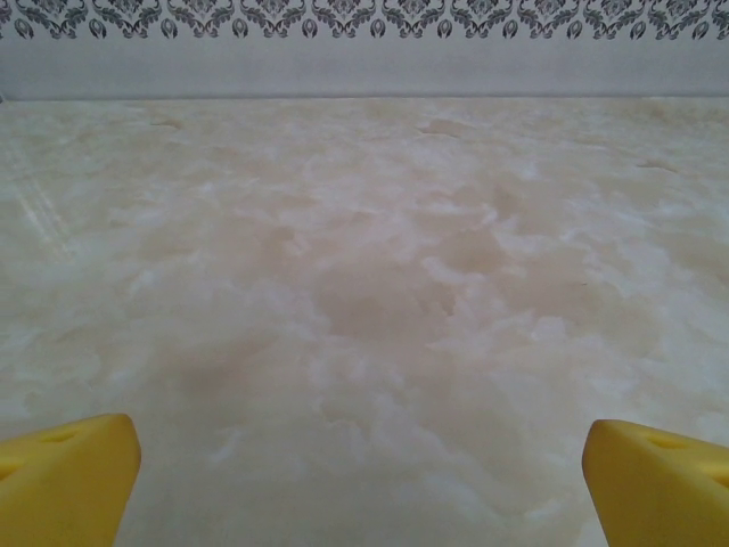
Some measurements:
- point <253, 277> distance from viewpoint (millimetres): 235
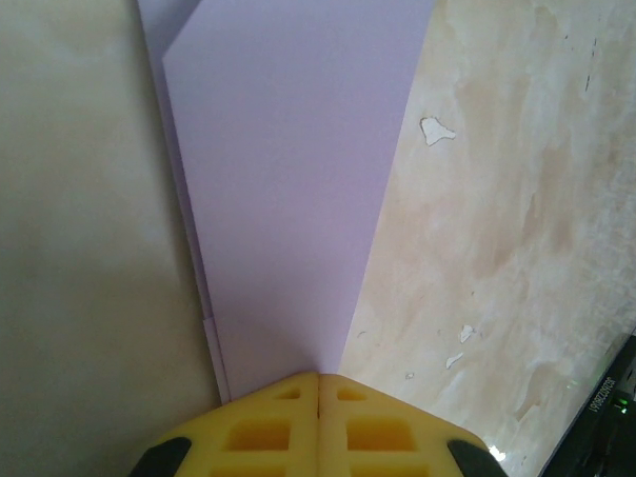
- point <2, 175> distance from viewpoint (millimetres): 50
